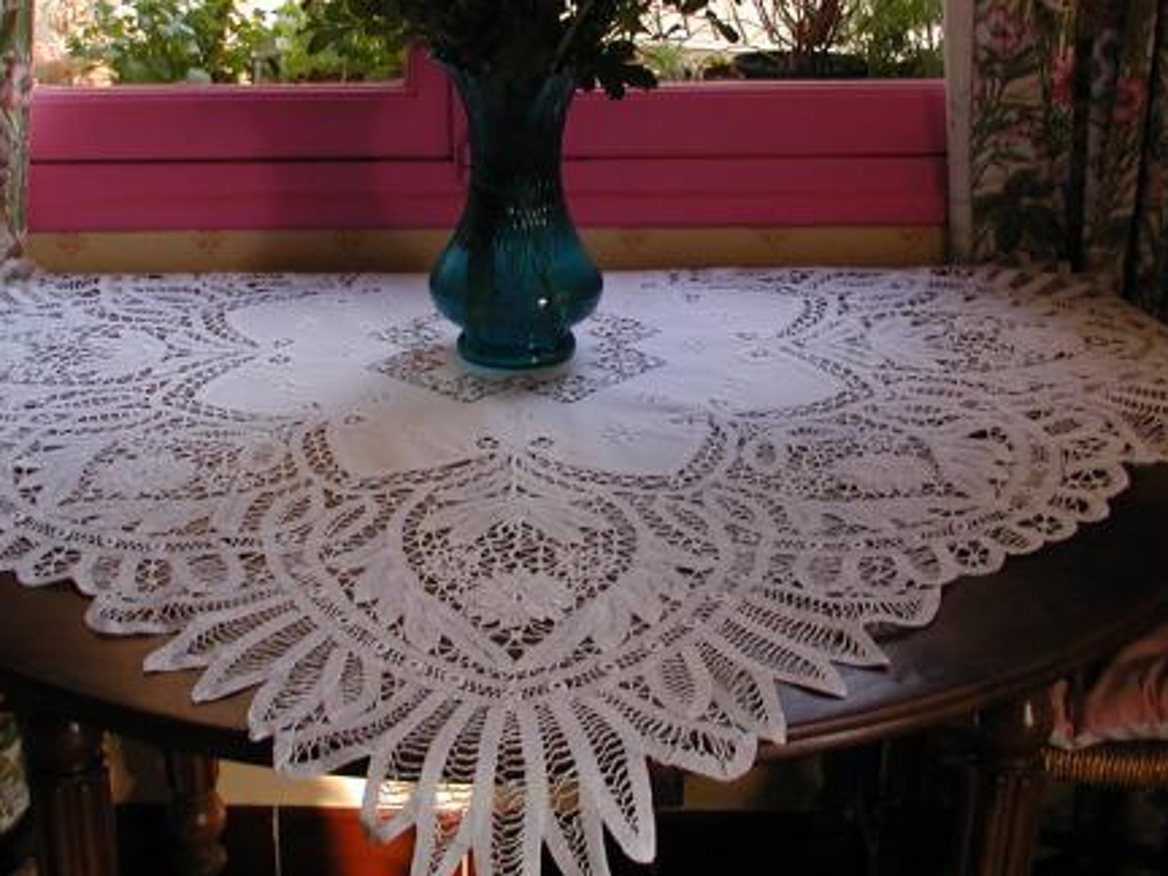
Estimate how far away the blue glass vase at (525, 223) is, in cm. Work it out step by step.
Endpoints: (523, 79), (512, 370)
True size: about 26.3 cm
Apparent size = sqrt((523 - 512)^2 + (370 - 79)^2) = 291 px
Focal length: about 1430 px
Distance = focal length * true size / apparent size = 1430 * 26.3 / 291 = 129.2 cm
